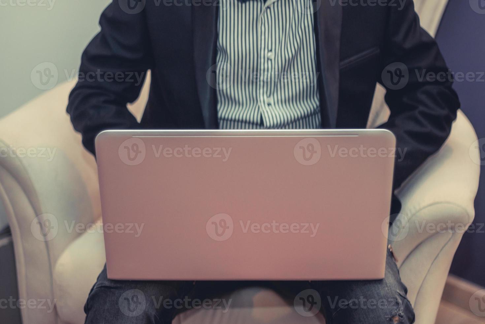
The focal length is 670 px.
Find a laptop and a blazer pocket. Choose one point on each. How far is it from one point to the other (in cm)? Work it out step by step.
Laptop: at (246, 204), depth ≈ 80.0 cm
Blazer pocket: at (359, 58), depth ≈ 118.4 cm
Difference in the image plane ≈ 31.0 cm
Depth difference = 118.4 - 80.0 = 38.4 cm
Distance = √(difference in the image plane² + depth difference²) = √(31.0² + 38.4²) = 49.4 cm
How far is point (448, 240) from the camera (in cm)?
102.8
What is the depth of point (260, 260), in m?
0.824
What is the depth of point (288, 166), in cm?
78.9
